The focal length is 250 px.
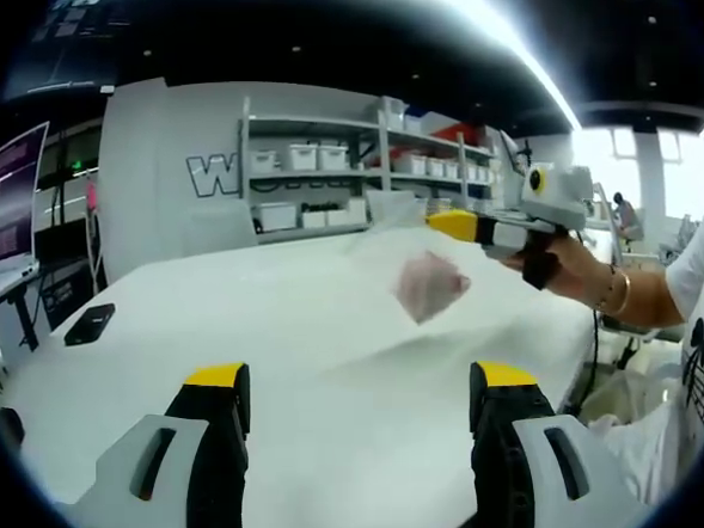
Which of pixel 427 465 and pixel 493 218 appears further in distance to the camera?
pixel 493 218

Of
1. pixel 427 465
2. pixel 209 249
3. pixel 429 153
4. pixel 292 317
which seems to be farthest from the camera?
pixel 429 153

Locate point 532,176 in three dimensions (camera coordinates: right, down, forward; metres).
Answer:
(0.196, -0.094, 0.212)

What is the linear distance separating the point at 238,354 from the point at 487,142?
483.2 cm

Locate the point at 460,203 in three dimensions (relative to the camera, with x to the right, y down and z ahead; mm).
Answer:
(1455, -801, 3112)

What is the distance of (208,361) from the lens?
0.23 metres

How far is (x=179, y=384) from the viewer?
0.19 m

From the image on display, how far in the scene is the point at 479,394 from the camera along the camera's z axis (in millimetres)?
87

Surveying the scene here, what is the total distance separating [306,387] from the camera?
0.20 m

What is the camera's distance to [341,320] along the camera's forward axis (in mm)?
334

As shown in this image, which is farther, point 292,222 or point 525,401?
point 292,222

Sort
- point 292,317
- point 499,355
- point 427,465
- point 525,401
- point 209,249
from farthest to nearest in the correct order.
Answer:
point 209,249 > point 292,317 > point 499,355 > point 427,465 > point 525,401

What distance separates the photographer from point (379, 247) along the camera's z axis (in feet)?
2.91

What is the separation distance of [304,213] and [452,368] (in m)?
2.56

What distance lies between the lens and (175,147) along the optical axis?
6.601 ft

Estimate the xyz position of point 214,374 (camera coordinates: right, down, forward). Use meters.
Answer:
(-0.059, 0.048, 0.090)

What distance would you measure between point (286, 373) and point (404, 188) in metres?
3.31

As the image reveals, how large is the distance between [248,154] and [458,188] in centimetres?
287.7

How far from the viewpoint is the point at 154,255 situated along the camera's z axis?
2.03m

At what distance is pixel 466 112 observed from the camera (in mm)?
3457

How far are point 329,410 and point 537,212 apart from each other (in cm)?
27.5

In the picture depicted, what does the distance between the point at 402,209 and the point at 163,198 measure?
92.77 inches

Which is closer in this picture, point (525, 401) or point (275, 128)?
point (525, 401)
